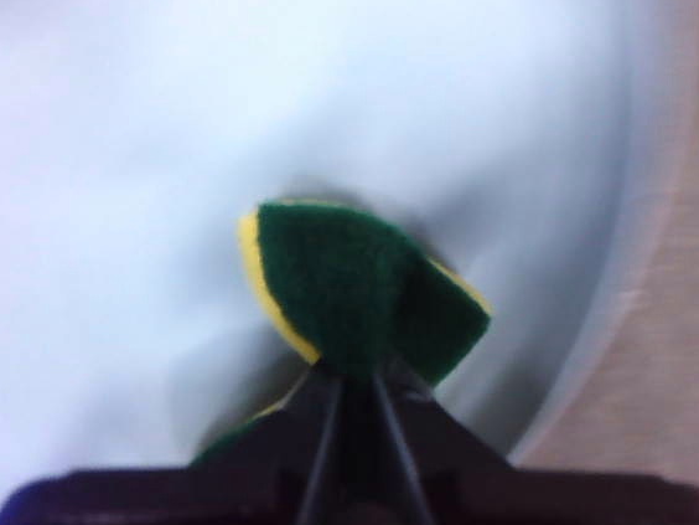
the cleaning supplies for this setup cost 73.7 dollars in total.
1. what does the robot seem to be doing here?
wiping a plate with a sponge
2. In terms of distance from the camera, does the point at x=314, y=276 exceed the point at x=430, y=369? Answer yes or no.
no
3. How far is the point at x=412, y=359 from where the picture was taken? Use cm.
19.3 cm
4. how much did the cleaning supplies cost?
they cost 73.7 dollars in total.
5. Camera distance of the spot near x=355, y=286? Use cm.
14.2 cm
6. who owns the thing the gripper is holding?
i can't tell who owns it from a photo.
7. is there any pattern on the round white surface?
no, it looks plain, with just some soft shadows on it.
